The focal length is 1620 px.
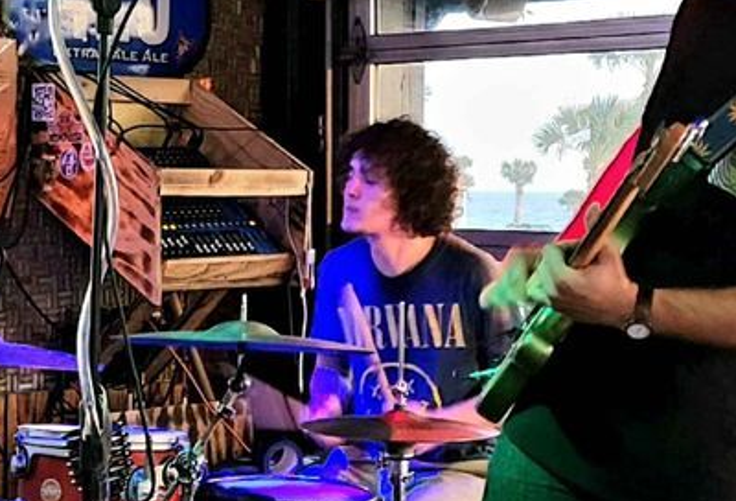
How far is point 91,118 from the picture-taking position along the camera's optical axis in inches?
104

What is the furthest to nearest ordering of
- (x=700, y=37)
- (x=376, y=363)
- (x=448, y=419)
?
(x=376, y=363) > (x=448, y=419) > (x=700, y=37)

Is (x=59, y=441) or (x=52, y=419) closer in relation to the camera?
(x=59, y=441)

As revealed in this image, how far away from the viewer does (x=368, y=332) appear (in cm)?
439

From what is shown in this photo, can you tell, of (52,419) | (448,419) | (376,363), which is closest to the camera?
(448,419)

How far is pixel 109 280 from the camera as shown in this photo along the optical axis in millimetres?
2843

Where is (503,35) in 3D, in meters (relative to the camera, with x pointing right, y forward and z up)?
(0.45, 5.47, 0.71)

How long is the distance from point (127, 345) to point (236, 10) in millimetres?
3192

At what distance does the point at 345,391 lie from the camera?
14.0 ft

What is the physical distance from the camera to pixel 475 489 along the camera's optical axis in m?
4.27

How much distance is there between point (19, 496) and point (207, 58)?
2401 mm

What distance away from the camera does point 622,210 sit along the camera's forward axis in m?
2.35

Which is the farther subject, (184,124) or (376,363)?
(184,124)

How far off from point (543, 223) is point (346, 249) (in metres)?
1.17

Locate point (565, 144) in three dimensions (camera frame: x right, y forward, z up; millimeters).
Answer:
(651, 5434, 348)

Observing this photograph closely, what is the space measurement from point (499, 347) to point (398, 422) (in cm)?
104

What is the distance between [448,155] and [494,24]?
116 centimetres

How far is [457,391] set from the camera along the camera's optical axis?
4.30 m

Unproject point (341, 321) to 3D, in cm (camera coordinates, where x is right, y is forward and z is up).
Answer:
(-7, 442, -19)

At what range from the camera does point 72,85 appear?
2573 mm

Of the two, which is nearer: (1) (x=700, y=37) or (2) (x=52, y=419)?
(1) (x=700, y=37)

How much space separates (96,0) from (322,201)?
11.1ft

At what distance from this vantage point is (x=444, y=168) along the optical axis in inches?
175
